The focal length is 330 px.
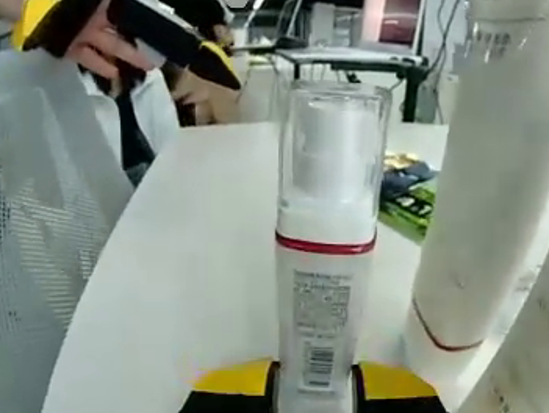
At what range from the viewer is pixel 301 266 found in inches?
3.56

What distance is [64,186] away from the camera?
0.785 feet

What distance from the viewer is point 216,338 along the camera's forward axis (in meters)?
0.16

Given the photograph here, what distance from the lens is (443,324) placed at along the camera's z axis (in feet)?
0.35

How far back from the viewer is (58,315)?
0.18 m

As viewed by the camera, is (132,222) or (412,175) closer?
(132,222)

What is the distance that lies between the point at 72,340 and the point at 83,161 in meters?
0.18

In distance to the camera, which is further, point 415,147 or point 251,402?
point 415,147

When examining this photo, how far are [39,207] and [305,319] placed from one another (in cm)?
22.3

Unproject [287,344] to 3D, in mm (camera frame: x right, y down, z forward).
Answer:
(3, 46, 103)

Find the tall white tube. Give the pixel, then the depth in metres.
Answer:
(499, 133), 0.076 metres

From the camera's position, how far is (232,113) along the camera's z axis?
1.80m

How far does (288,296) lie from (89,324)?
0.13m

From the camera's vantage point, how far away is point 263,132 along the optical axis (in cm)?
50.7

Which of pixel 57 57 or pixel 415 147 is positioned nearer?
pixel 57 57

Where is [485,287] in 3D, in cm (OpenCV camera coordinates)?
(6.8, 2.7, 9.0)

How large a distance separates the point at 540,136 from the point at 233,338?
15.5cm

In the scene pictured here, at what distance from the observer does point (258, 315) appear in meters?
0.17

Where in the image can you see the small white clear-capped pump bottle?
(324,243)
